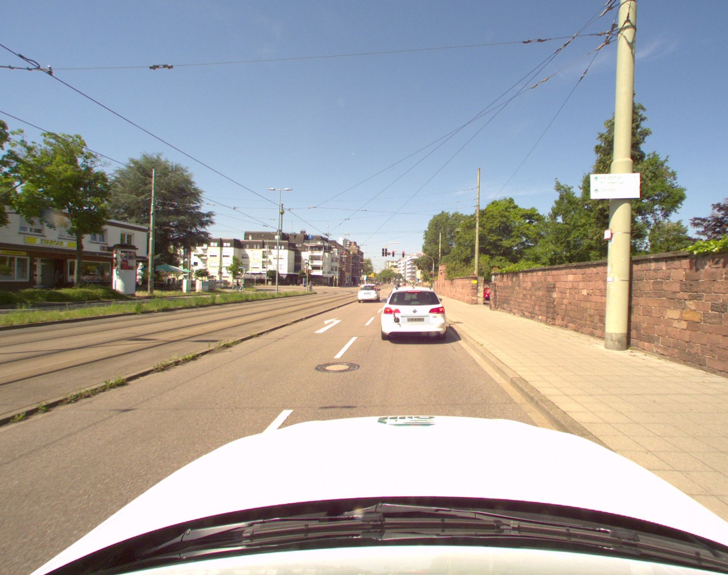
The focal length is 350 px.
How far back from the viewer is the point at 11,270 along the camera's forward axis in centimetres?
3331

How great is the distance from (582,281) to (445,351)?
457 centimetres

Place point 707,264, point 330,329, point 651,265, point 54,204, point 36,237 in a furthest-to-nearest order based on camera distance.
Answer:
point 36,237 > point 54,204 > point 330,329 > point 651,265 > point 707,264

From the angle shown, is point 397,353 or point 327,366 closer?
point 327,366

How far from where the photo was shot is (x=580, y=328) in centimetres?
915

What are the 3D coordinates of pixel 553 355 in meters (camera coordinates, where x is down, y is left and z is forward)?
(1.29, -3.62, 6.35)

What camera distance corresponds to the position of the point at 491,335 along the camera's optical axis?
9.02 m

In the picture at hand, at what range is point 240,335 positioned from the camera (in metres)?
10.8

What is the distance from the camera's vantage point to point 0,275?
3258 centimetres

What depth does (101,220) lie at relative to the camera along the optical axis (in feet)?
82.9

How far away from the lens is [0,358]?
759cm

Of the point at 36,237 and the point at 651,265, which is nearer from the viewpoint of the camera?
the point at 651,265

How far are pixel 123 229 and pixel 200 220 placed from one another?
18.4m

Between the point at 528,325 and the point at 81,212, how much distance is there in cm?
2671

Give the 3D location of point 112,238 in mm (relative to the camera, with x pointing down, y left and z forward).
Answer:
(-4738, 24236, 37161)

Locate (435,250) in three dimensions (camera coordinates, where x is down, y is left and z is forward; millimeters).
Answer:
(-5969, -11981, 56388)

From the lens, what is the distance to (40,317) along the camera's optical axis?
12.6 metres

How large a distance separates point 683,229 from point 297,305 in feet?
175

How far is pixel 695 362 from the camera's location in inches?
208

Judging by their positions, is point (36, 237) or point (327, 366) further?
point (36, 237)

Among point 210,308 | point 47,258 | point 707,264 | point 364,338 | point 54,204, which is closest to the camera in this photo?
point 707,264

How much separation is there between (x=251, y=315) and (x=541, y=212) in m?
46.4

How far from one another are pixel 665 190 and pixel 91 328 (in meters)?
43.2
